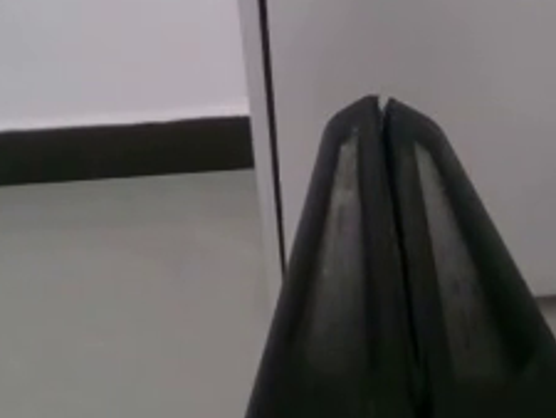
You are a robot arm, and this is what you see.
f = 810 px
Measure point (92,119) to point (119,248), straight line.
(A) 4.9 centimeters
(B) 10.4 centimeters
Answer: B
What's the distance from my viewpoint to point (119,248)?
(A) 149.6 centimeters
(B) 98.5 centimeters
(C) 64.9 centimeters
Answer: C
Pick the nearer of point (92,119) and point (539,226).
(A) point (539,226)
(B) point (92,119)
Answer: A
Is point (80,389) nearer the camera than point (275,196), or is it the reverse?
(A) point (80,389)
(B) point (275,196)
Answer: B
